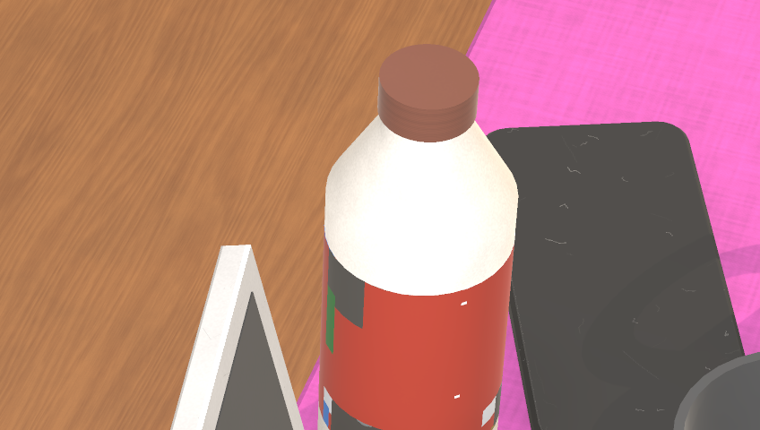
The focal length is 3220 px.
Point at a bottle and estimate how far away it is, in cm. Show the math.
Location: (417, 258)
Edges: (323, 235), (513, 241)
Size in pixels = sqrt((513 - 323)^2 + (241 - 235)^2) = 190 px
Real size ≈ 5.9 cm
Depth = focal length * real size / size in pixels = 3220 * 5.9 / 190 = 100.0 cm
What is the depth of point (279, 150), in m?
2.23
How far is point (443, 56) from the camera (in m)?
0.97
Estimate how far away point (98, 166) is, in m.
2.21
